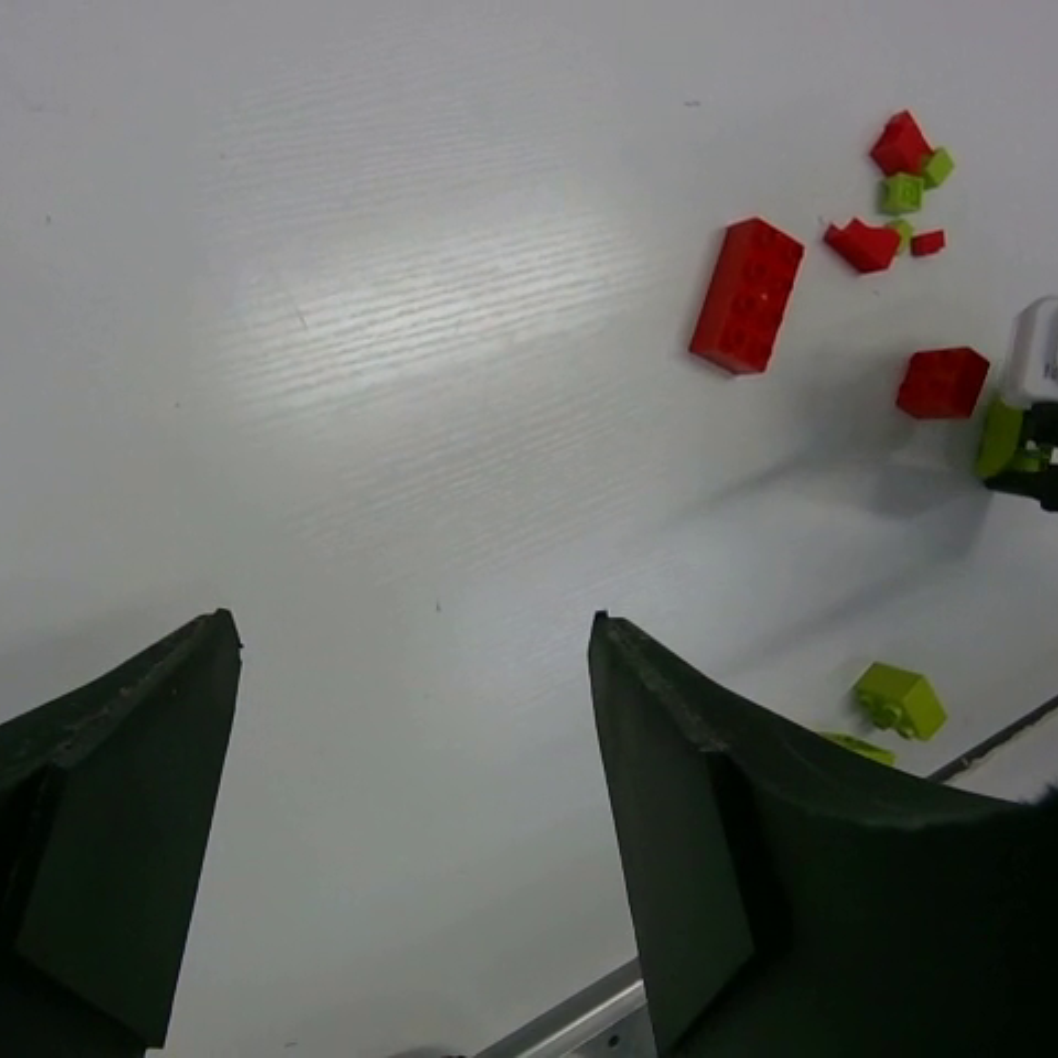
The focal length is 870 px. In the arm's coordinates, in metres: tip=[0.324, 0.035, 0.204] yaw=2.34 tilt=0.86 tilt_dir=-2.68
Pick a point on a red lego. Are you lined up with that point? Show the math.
Red lego: pixel (757, 270)
Spot straight below the gripper: (258, 549)
Gap right in the image ≈ 0.222 m
Gap up in the image ≈ 0.120 m
Image right, in the arm's axes = (cos(yaw), sin(yaw)) = (cos(2.34), sin(2.34)) = (-0.696, 0.718)
Image up, in the arm's axes = (-sin(yaw), cos(yaw)) = (-0.718, -0.696)
Move = gap right × image right + gap up × image up = 0.222 × (-0.696, 0.718) + 0.120 × (-0.718, -0.696) = (-0.241, 0.076) m
Goal = tip + move = (0.324, 0.035) + (-0.241, 0.076) = (0.083, 0.111) m
Length of the move = √((-0.241)² + 0.076²) = 0.253 m
Lined up (within 0.02 m)? 0.253 ≥ 0.02, so no
